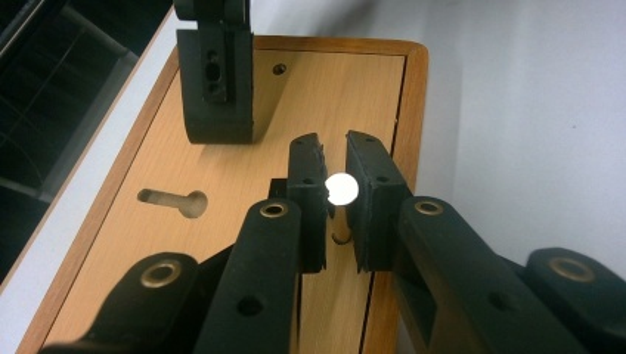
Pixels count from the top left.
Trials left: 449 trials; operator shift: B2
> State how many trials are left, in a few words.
449 trials
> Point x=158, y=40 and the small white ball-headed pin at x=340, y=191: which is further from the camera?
Comparing point x=158, y=40 with the small white ball-headed pin at x=340, y=191, the object at greater depth is point x=158, y=40.
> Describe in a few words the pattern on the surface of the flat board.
light wood grain
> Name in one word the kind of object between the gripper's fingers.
pin
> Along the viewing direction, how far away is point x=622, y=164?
From the viewpoint of this photo, point x=622, y=164 is 95 mm away.
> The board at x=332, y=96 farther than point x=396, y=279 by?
The distance from the camera to the board at x=332, y=96 exceeds that to point x=396, y=279 by 49 mm.
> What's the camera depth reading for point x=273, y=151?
The photo places point x=273, y=151 at a depth of 115 mm.
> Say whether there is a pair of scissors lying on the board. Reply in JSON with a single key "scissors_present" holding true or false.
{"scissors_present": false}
